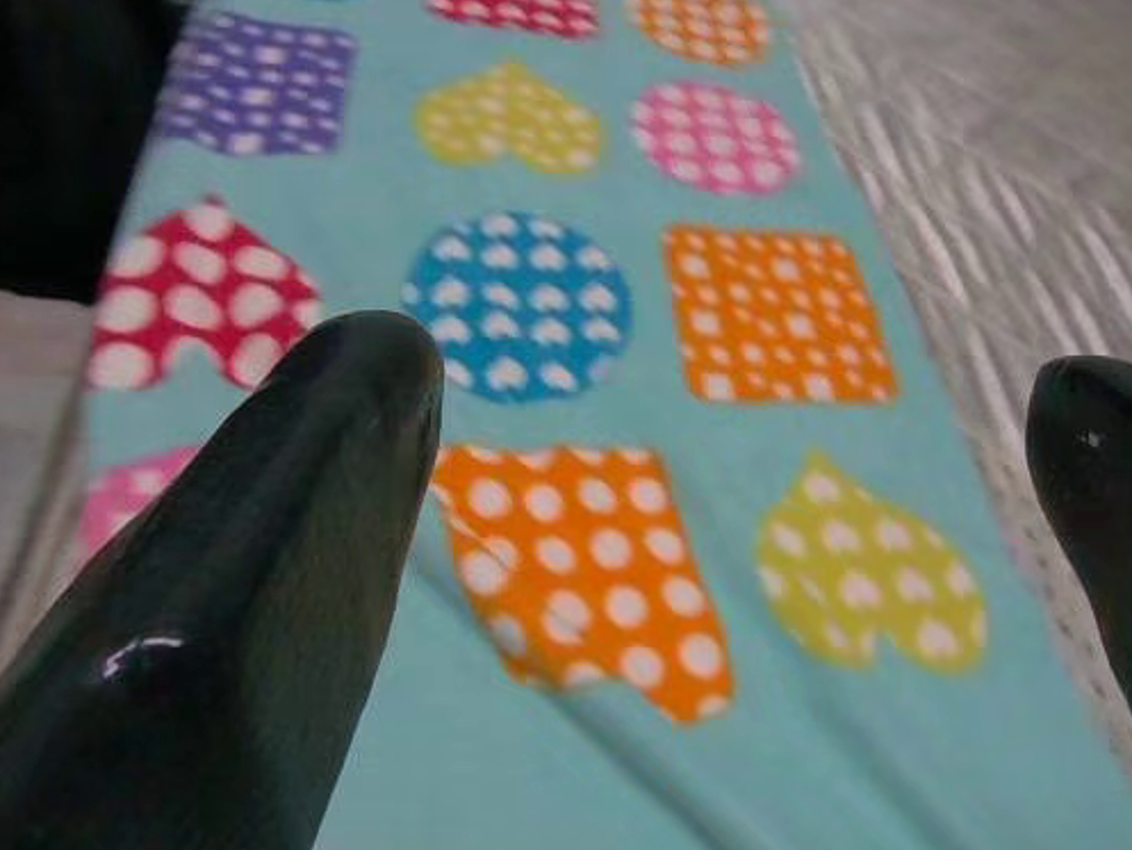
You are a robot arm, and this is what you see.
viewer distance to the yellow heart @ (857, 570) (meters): 0.460
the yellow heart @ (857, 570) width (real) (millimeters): 123
